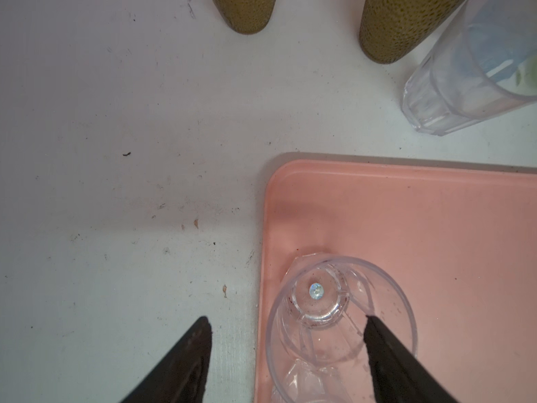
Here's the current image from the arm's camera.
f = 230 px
If this photo were flipped vertically, which side would the dimpled olive-brown tumbler at pixel <398, 23> be on, left or right?
right

Judged from the camera's view, is the sentence 'the dimpled olive-brown tumbler at pixel <398, 23> is not on the gripper's right' true or false?
false

